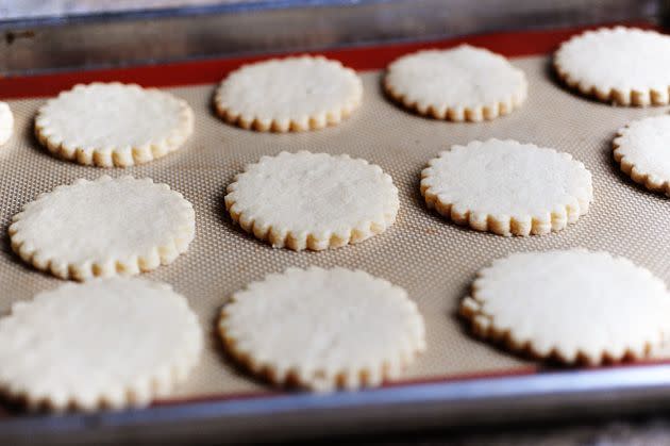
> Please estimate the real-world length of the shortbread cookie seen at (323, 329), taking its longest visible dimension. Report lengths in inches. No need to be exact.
3 inches
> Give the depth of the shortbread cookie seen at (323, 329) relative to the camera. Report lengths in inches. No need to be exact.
16 inches
